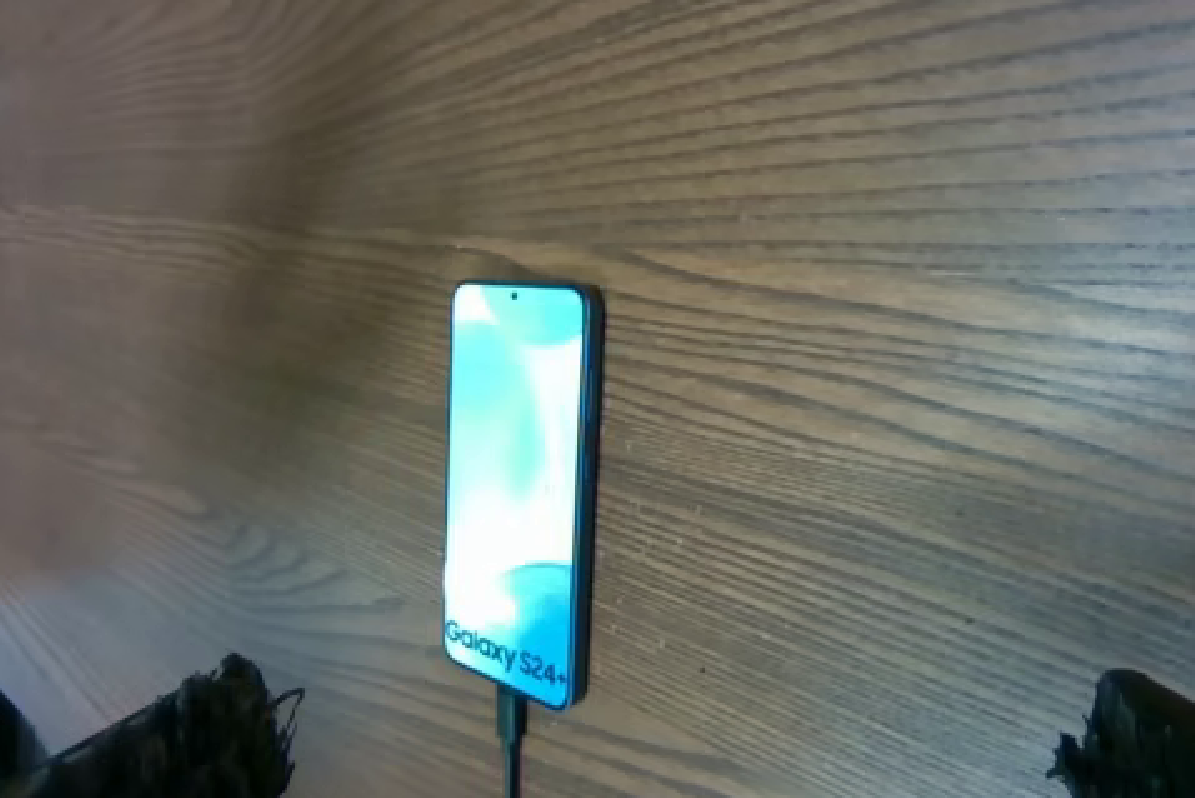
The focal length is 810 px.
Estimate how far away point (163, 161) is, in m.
0.48
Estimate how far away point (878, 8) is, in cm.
22.5
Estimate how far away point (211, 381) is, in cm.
45.8
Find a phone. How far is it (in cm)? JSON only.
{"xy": [523, 326], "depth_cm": 30.0}
